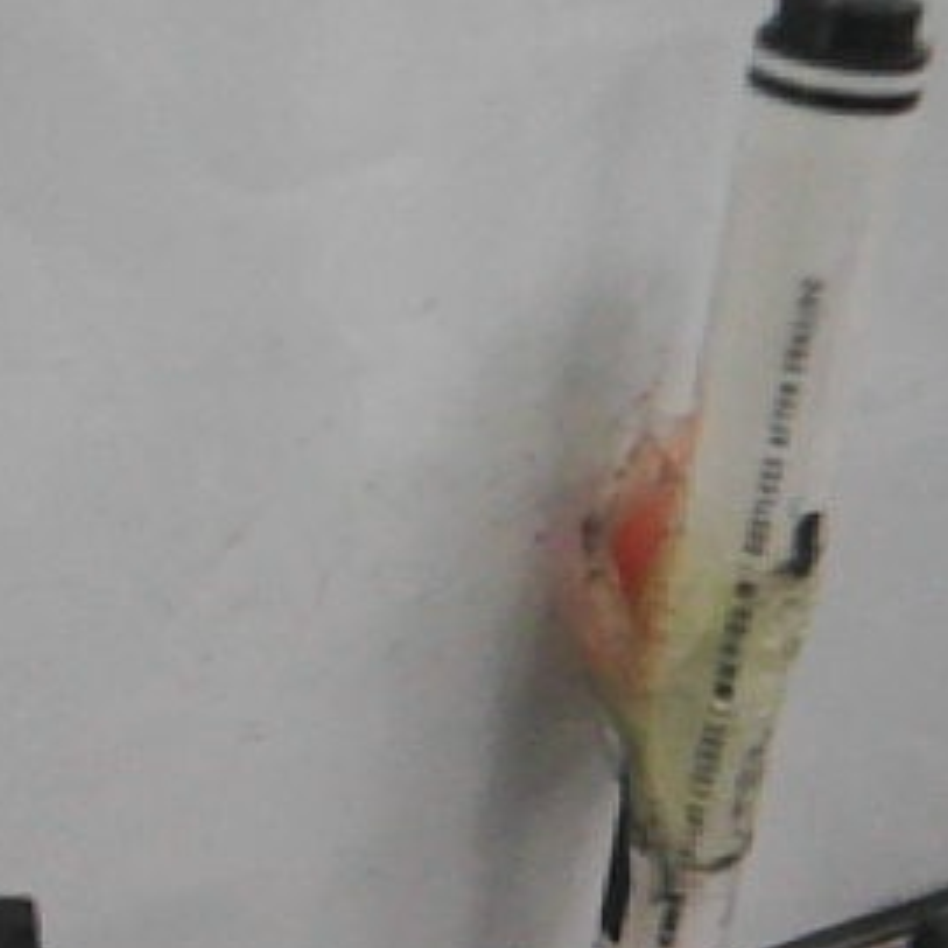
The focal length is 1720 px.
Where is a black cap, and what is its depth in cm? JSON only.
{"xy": [834, 19], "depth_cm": 14.6}
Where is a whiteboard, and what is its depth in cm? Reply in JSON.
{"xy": [33, 274], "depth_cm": 14.8}
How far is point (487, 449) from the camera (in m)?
0.180
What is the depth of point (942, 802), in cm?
25.2
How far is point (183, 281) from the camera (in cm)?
15.5
